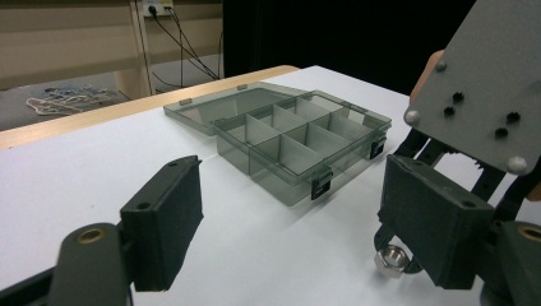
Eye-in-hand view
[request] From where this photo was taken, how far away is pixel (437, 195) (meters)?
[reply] 0.073 m from the camera.
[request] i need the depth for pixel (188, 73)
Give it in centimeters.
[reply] 234.3 cm.
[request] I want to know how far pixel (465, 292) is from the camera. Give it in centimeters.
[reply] That's 21.4 cm.
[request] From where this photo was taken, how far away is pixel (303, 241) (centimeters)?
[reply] Close to 24.3 cm.
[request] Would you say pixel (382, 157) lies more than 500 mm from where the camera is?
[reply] No
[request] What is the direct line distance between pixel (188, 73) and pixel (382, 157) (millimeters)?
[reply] It comes to 2252 mm.
